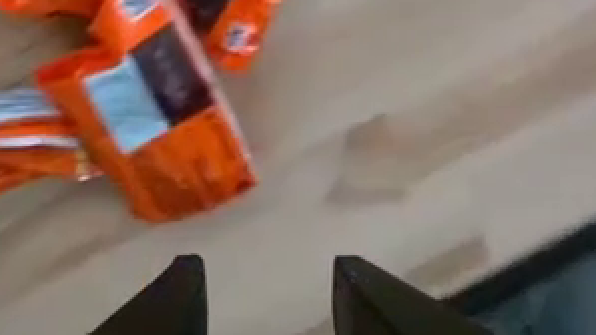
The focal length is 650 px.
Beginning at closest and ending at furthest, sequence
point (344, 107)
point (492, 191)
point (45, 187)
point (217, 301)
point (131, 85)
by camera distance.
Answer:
point (131, 85), point (45, 187), point (344, 107), point (217, 301), point (492, 191)

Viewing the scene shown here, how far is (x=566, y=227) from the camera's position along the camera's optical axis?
30.5 cm

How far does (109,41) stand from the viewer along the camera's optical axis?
17.0 cm

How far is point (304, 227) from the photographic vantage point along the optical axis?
0.831ft

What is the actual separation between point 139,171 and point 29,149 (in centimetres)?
3.3

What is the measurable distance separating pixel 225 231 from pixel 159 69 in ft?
0.27

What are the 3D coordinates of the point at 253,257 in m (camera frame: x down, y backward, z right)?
(0.035, -0.251, -0.018)

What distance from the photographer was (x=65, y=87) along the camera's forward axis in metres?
0.17

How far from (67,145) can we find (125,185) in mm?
21

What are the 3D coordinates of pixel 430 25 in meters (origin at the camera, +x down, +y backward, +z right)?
(-0.049, -0.233, 0.045)

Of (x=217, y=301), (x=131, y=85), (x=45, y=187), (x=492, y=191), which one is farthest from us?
(x=492, y=191)

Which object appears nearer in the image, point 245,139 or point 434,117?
point 245,139

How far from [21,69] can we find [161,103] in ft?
0.15

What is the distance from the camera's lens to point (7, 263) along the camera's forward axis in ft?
0.70

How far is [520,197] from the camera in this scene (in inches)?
11.28

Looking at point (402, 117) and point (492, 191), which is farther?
point (492, 191)

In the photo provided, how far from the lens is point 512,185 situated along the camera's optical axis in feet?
0.93

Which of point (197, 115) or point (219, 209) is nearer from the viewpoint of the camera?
point (197, 115)

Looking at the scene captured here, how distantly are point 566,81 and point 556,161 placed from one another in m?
0.04

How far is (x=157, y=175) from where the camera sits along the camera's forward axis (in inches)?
7.47

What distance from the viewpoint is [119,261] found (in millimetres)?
230

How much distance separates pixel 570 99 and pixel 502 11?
0.05 meters

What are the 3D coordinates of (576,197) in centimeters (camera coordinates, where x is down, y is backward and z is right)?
(1.3, -29.9, 11.9)
